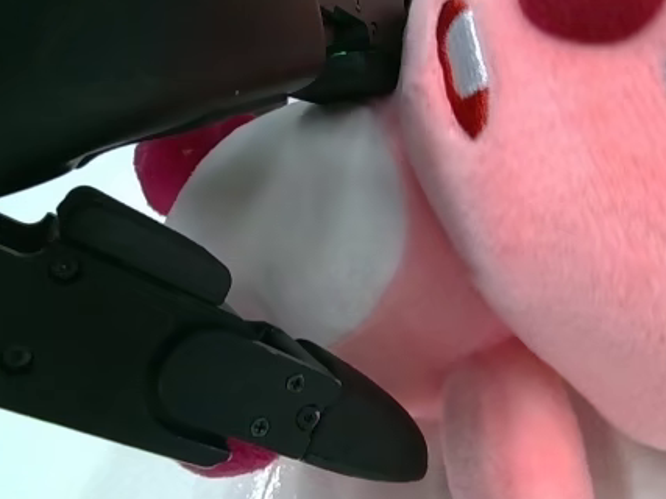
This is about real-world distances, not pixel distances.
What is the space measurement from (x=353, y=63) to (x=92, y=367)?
0.067 metres

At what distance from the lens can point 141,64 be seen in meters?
0.067

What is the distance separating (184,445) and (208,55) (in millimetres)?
58

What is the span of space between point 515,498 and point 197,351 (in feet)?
0.195

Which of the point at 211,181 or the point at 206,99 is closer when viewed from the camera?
the point at 206,99

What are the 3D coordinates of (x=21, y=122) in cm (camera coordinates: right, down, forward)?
(-3.1, -1.3, 6.1)

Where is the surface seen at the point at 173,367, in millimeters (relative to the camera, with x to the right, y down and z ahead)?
(-24, 17, 92)

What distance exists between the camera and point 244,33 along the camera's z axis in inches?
3.04

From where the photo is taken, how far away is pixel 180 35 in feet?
0.230

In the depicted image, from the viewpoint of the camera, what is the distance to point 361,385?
4.22 inches

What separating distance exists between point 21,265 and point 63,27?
32mm

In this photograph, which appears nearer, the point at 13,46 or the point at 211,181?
the point at 13,46

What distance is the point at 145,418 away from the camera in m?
0.092

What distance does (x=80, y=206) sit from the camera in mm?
89

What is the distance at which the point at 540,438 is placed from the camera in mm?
108

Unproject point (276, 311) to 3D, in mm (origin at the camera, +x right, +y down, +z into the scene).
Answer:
(-10, 11, 114)

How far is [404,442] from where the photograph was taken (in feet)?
0.361

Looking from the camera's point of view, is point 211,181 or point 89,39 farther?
point 211,181

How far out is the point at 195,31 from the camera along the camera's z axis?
72 mm

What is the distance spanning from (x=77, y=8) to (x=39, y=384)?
0.163 feet

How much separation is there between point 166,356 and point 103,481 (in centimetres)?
14.3
